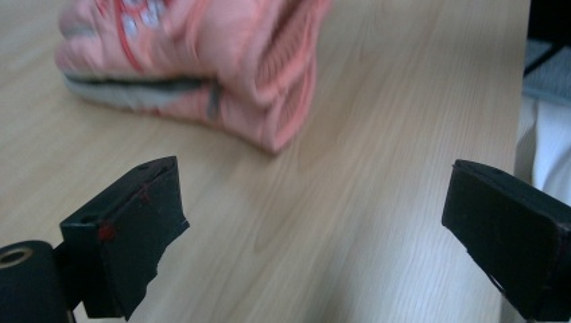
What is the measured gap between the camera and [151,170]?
0.083 meters

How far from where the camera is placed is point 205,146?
0.211 meters

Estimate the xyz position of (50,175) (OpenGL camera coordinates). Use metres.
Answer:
(-0.161, -0.009, -0.199)

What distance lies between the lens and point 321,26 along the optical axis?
0.958 feet

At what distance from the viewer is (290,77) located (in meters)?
0.173

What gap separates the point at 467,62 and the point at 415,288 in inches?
8.23

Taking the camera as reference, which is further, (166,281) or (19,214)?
(19,214)

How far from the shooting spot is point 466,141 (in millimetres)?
210

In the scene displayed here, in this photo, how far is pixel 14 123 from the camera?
22.7 cm

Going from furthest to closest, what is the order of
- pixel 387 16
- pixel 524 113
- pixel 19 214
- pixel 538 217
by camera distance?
1. pixel 387 16
2. pixel 524 113
3. pixel 19 214
4. pixel 538 217

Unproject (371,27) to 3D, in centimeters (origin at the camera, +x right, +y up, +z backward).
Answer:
(8.5, 13.4, -29.0)

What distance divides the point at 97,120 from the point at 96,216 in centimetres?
20.1

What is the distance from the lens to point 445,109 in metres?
0.228

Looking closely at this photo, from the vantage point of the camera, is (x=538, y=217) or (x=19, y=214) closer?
(x=538, y=217)

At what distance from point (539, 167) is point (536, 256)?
18.8 centimetres

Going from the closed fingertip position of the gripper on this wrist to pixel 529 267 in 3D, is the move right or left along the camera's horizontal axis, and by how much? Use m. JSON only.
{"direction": "right", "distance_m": 0.045}

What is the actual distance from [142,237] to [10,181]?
0.196 meters

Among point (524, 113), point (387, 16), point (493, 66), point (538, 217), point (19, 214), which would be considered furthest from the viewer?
point (387, 16)

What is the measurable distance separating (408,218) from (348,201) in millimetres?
38

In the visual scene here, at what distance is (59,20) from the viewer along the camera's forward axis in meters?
0.198

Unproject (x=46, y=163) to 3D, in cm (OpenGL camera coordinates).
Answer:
(-16.9, -0.1, -20.5)

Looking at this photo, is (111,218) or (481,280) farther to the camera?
(481,280)

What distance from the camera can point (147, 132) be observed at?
0.219m

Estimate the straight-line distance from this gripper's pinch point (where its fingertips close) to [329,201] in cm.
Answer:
7.6

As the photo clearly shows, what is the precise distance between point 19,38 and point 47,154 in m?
0.173

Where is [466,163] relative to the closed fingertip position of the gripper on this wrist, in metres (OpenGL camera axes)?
(0.044, 0.007, 0.027)

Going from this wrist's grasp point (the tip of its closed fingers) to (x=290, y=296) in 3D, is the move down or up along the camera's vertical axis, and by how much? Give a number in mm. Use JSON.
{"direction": "down", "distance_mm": 64}
